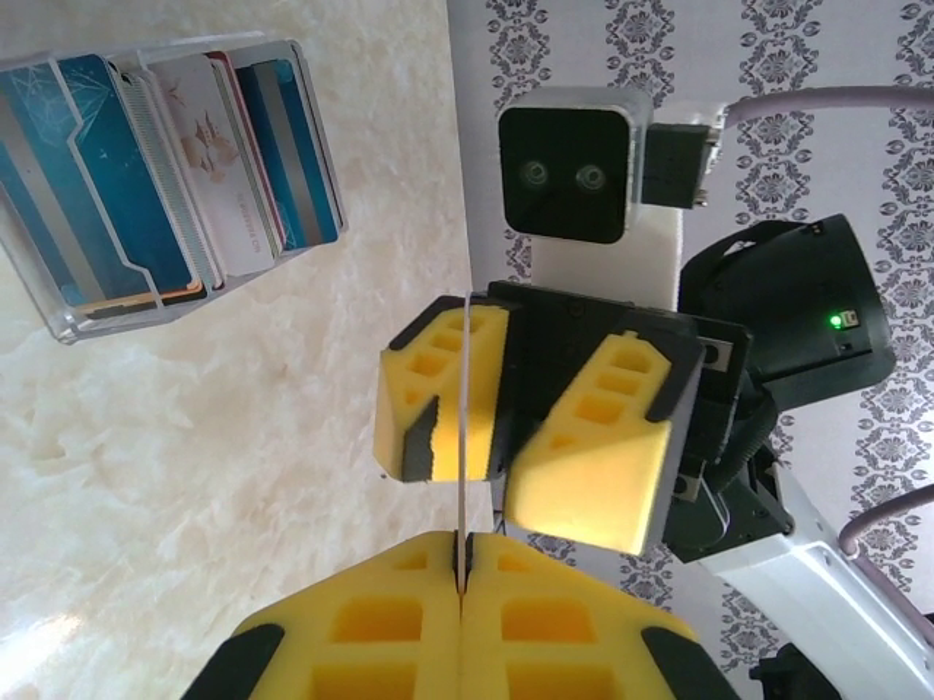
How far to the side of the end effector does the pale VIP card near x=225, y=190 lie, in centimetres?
left by 10.4cm

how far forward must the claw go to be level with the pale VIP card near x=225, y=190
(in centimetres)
18.6cm

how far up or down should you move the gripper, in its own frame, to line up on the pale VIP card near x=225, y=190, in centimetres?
up by 2.7cm

